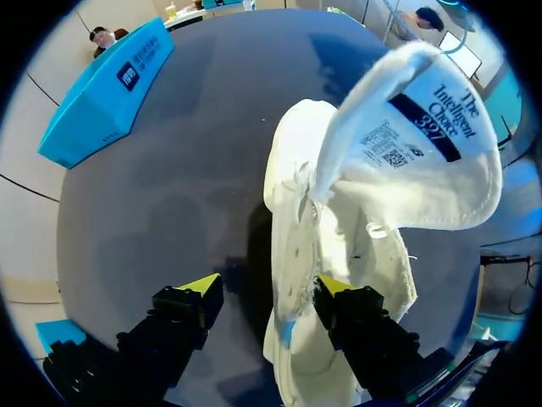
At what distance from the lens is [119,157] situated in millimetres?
221

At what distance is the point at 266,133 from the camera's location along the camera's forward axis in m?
0.208

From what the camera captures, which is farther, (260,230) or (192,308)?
(260,230)

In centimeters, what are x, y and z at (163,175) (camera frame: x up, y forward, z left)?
(4.3, 20.4, 13.9)

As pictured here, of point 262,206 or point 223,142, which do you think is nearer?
point 262,206

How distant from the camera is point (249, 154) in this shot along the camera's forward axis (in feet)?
0.663

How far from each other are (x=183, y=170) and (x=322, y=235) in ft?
0.586

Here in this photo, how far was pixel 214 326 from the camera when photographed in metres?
0.159

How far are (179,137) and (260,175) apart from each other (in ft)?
0.446

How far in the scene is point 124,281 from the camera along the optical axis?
0.173 meters

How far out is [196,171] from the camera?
202mm

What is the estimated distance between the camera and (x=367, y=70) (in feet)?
0.783

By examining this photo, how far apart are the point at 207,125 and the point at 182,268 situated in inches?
7.36

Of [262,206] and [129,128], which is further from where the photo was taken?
[129,128]

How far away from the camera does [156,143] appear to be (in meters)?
0.219

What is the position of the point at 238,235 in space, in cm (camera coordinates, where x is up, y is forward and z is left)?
(-2.8, 18.2, 3.2)

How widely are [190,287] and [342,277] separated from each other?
12.9 cm

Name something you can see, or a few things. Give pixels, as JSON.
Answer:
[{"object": "tongue", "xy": [415, 144]}]
